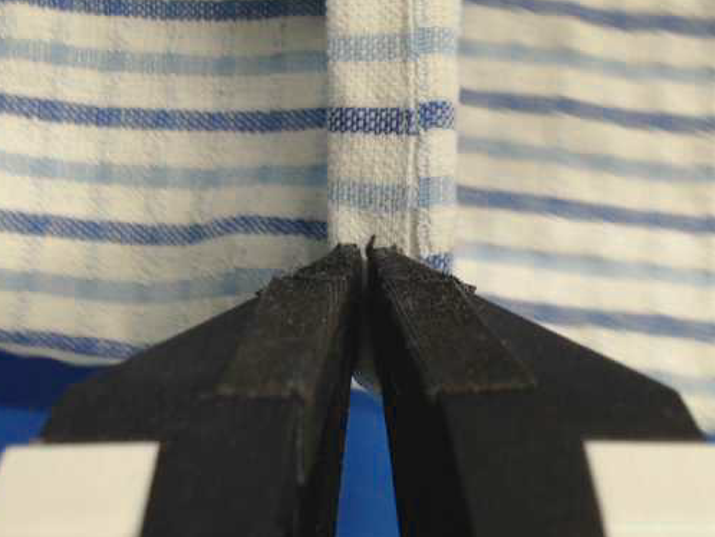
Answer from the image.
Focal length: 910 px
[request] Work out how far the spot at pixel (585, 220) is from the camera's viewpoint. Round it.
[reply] Maybe 22 centimetres.
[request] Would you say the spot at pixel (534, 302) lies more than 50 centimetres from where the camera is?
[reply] Nope
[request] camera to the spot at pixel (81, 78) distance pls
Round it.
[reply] The depth is 21 centimetres.
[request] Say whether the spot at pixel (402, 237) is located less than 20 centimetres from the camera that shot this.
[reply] Yep
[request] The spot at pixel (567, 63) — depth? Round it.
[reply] The camera is 23 centimetres from the spot at pixel (567, 63).
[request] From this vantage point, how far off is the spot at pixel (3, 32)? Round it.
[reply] 21 centimetres from the camera.
